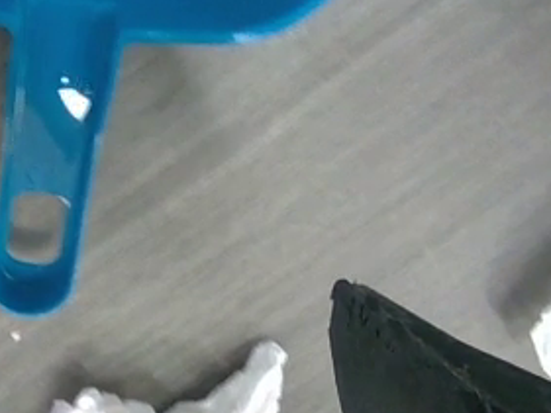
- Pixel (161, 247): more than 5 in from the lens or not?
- yes
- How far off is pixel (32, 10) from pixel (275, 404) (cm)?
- 14 cm
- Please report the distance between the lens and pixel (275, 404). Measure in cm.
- Pixel (275, 404) sits about 23 cm away.
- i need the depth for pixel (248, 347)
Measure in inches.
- Roughly 9 in.
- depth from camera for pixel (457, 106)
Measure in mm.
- Approximately 210 mm.
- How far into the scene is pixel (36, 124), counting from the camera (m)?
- It's roughly 0.16 m from the lens.
